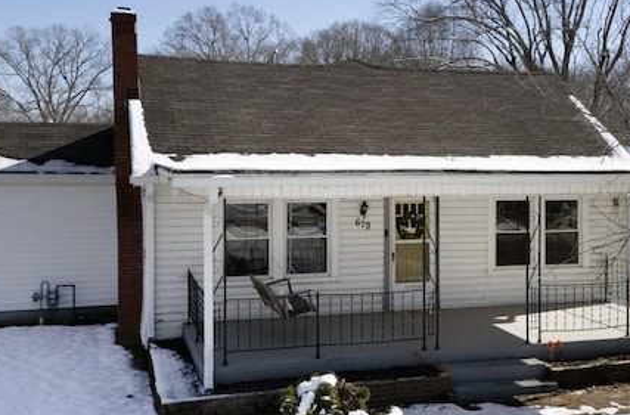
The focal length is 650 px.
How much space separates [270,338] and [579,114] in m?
8.02

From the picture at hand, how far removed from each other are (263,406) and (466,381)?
9.10 ft

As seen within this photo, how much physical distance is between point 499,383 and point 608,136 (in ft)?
20.4

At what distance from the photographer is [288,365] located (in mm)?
8313

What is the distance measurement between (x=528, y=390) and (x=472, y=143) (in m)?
4.58

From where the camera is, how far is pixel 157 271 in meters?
10.0

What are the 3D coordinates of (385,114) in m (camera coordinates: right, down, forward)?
(1.32, -1.73, 12.07)

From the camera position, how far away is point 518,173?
8.87 metres

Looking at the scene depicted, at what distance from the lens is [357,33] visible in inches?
2103

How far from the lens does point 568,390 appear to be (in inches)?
348

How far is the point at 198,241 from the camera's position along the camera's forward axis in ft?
33.4

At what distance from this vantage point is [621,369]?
9122 mm

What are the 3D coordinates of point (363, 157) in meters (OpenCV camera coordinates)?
(0.76, -0.78, 10.12)

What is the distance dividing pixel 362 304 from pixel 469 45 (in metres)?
27.2

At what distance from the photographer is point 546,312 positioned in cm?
1128

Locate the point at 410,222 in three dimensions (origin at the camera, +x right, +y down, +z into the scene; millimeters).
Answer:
(1637, 248, 11165)

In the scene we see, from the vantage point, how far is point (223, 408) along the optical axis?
7.62 m

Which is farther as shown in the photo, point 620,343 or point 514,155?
point 514,155

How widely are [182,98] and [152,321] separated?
386 cm

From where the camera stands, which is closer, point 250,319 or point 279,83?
point 250,319
